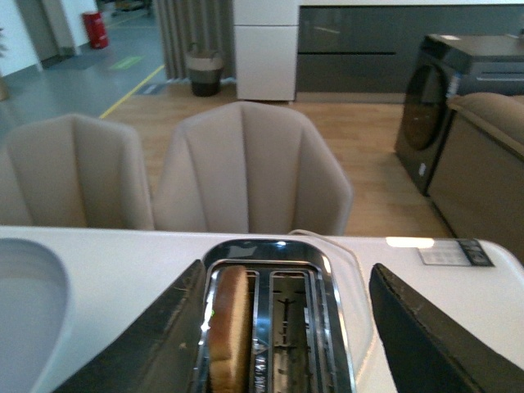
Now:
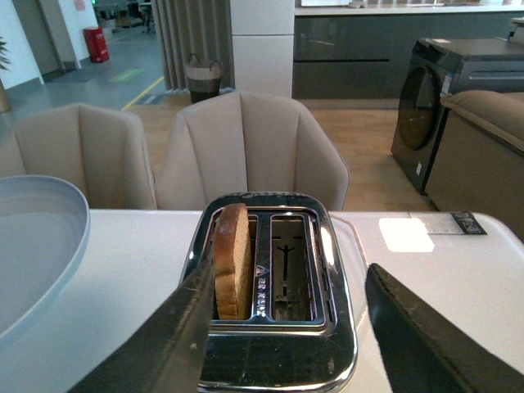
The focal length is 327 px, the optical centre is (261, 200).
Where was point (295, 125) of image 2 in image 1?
[297, 139]
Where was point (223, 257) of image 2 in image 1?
[218, 345]
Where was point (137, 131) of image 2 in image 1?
[134, 145]
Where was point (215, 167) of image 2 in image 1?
[215, 181]
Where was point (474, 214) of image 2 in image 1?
[481, 243]
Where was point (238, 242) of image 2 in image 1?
[235, 321]
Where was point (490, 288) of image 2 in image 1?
[495, 329]
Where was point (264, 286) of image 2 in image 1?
[262, 367]
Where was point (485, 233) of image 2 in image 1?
[492, 265]
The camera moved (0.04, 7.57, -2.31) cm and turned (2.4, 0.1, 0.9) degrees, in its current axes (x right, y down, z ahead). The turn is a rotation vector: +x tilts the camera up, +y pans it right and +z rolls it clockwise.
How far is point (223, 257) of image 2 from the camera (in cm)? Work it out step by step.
Same point in image 1: (218, 345)
Lens distortion: small
Without the rotation = (218, 345) rotated by (-2.4, -0.1, -0.9) degrees = (219, 362)
Parallax in y = 362 - 257 = 105 px
Pixels from centre = 362 - 200 = 162 px
Depth = (focal length · move down - pixels from centre · move ahead) / parallax = (327 · 7.57 - 162 · (-2.31)) / 105 = (2475.39 - (-374.22)) / 105 = 2849.61 / 105 = 27.1 cm
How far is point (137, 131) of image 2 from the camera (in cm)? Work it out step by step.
Same point in image 1: (134, 145)
Lens distortion: small
Without the rotation = (134, 145) rotated by (-2.4, -0.1, -0.9) degrees = (133, 161)
Parallax in y = 161 - 131 = 30 px
Pixels from centre = 161 - 200 = -39 px
Depth = (focal length · move down - pixels from centre · move ahead) / parallax = (327 · 7.57 - (-39) · (-2.31)) / 30 = (2475.39 - 90.09) / 30 = 2385.3 / 30 = 79.5 cm
